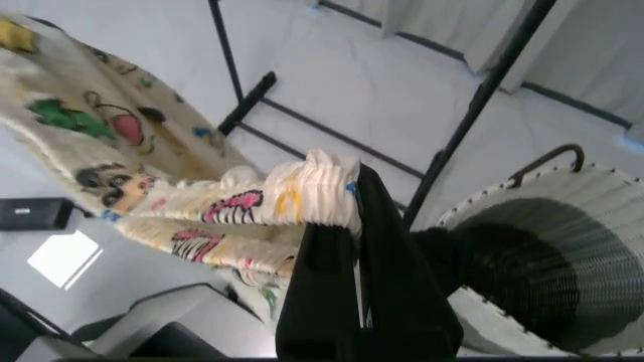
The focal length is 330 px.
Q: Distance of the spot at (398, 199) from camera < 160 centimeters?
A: Yes
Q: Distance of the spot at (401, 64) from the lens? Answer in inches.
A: 53.9 inches
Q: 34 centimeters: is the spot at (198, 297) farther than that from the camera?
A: Yes
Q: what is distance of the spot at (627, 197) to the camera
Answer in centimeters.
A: 63.9 centimeters
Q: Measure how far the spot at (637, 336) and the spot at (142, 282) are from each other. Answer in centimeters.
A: 114.6 centimeters
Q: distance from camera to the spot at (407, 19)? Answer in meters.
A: 1.372 meters
